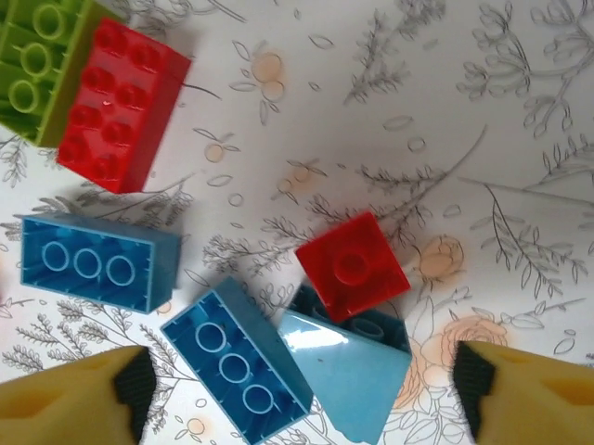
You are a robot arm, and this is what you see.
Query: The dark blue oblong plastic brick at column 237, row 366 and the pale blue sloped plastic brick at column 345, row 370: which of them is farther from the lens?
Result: The dark blue oblong plastic brick
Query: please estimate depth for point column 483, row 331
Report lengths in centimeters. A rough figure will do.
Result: 15 cm
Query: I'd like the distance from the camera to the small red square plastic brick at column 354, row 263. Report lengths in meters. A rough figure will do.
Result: 0.13 m
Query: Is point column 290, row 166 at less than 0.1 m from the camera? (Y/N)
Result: N
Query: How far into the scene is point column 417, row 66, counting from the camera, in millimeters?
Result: 140 mm
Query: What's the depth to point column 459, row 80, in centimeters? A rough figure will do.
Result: 14 cm
